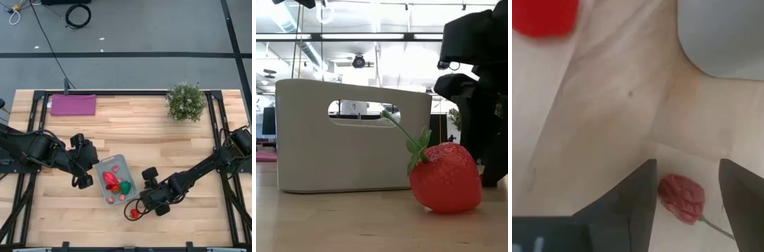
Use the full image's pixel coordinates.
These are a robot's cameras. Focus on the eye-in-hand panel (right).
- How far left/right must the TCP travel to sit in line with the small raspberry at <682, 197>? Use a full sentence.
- Laterally, the small raspberry at <682, 197> lies away from the gripper tips by 0.004 meters to the left.
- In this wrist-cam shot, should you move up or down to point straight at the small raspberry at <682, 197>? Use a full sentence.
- From the wrist cam's viewpoint, getting the tool on the small raspberry at <682, 197> means going down.
